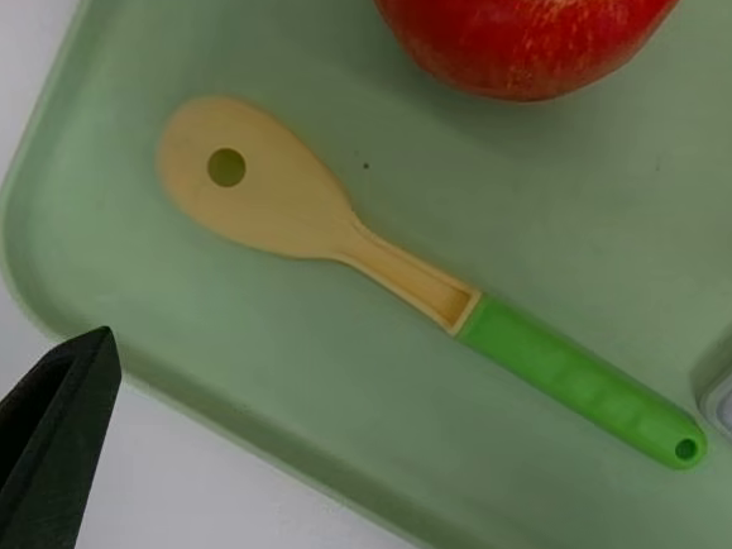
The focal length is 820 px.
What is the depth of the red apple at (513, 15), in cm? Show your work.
Real span: about 5.9 cm
Edges: (381, 15), (668, 15)
Span in pixels = 668 - 381 = 287 px
Depth = focal length * real span / span in pixels = 820 * 5.9 / 287 = 16.9 cm
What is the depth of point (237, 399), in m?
0.246
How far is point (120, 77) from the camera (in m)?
0.234
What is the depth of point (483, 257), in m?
0.229
